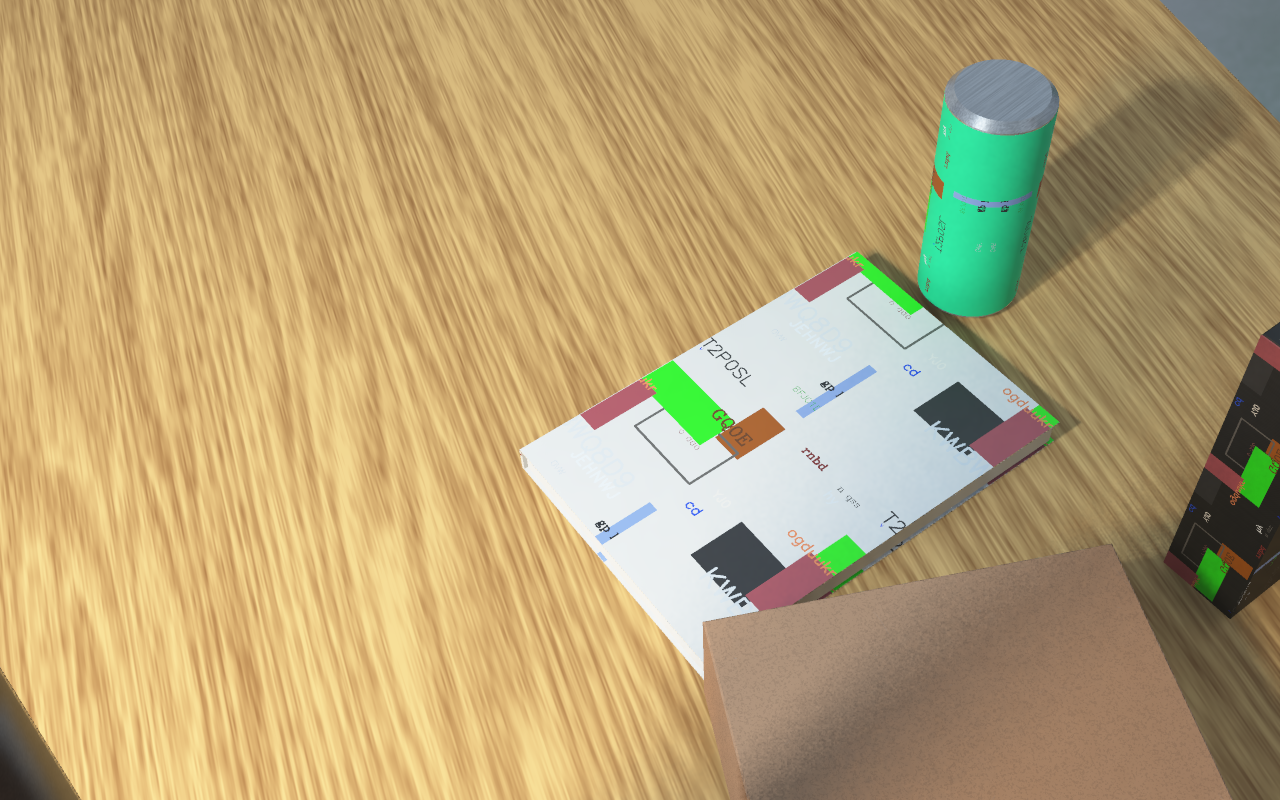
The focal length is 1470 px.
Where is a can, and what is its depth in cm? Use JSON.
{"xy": [985, 185], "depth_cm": 70.2}
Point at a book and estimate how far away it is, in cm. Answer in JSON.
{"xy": [785, 452], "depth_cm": 71.0}
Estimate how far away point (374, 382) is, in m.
0.77
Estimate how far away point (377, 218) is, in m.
0.85
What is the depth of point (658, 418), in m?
0.73
